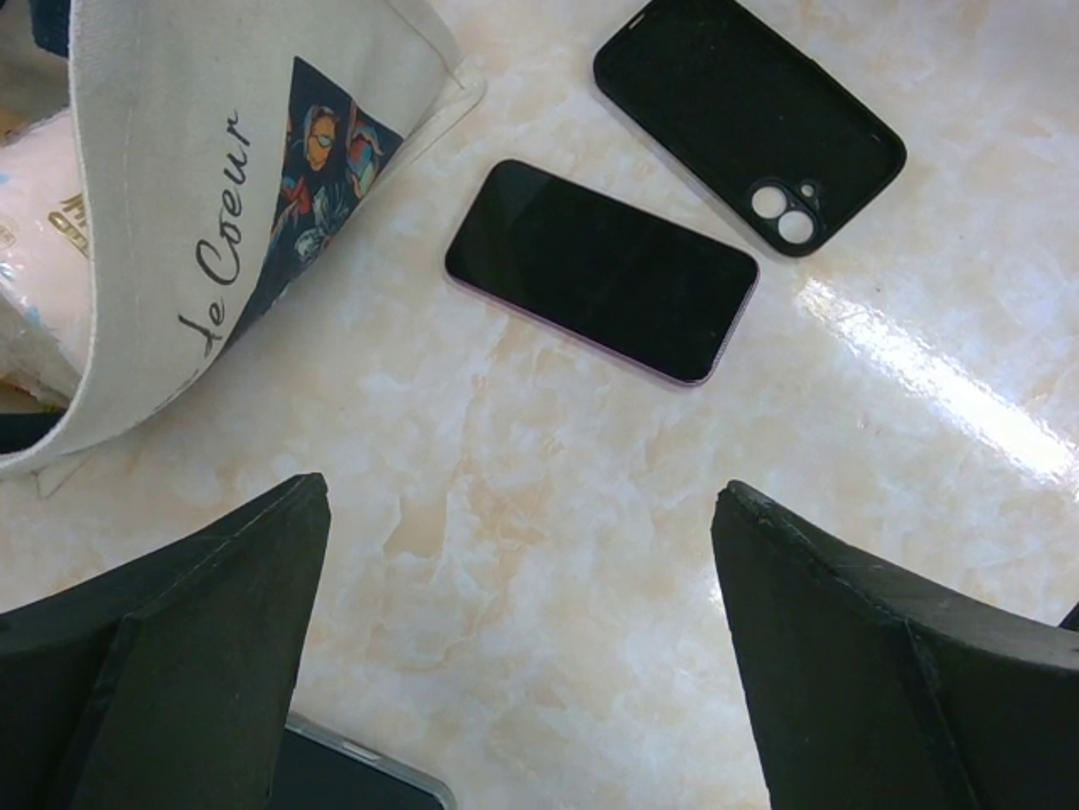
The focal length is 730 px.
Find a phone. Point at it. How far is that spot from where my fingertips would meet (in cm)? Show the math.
Where the fingertips would meet: at (512, 500), depth ≈ 14.9 cm
Phone: at (582, 260), depth ≈ 36.3 cm
Ahead = object depth − fingertip depth = 36.3 − 14.9 = 21.4 cm
Right of the fingertips ≈ 3.5 cm
Down from the fingertips ≈ -9.1 cm
Straight-line distance = √(ahead² + right² + down²) = √(21.4² + 3.5² + (-9.1)²) = 23.5 cm
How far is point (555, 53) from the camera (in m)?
0.389
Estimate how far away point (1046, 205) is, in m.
0.333
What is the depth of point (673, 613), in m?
0.338
